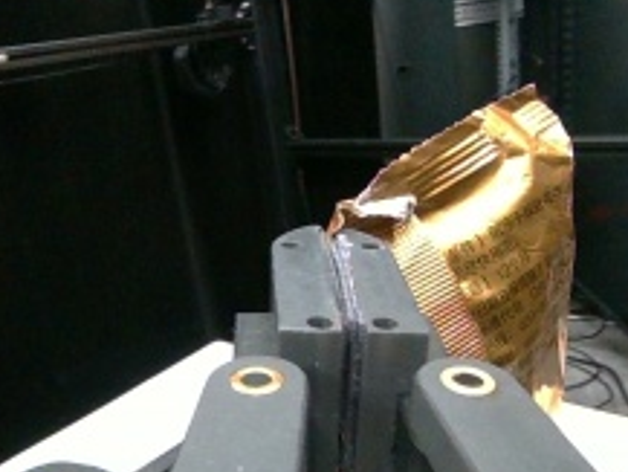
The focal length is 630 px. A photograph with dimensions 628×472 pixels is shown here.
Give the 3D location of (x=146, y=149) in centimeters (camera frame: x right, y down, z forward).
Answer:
(-38.7, -20.0, 143.3)

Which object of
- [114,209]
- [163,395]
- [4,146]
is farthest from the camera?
[114,209]

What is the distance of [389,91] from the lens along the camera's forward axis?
1.58 meters

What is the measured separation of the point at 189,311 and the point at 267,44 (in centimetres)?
68.8

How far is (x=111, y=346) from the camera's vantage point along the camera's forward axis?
4.597 ft

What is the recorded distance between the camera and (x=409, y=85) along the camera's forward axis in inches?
63.78

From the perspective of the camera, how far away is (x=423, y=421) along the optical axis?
7.0 centimetres

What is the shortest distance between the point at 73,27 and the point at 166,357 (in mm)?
784

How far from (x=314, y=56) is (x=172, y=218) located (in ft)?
1.74

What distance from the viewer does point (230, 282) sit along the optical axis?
1.69 meters

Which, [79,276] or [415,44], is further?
[415,44]

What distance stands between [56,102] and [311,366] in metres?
1.31

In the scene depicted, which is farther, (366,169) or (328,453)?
(366,169)

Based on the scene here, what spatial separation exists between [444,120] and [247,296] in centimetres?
69.8

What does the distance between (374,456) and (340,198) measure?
159.5 cm

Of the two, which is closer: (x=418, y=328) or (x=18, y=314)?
(x=418, y=328)

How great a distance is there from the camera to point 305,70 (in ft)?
5.23

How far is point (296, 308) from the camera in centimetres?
8.5

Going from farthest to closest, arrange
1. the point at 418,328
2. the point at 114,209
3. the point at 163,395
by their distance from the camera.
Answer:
the point at 114,209 > the point at 163,395 > the point at 418,328

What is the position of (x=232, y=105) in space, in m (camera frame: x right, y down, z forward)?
(-0.210, -0.334, 1.622)

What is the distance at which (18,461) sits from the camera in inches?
22.80

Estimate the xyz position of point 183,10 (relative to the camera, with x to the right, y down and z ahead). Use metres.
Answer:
(-0.305, -0.526, 1.464)

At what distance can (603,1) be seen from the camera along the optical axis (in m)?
1.76
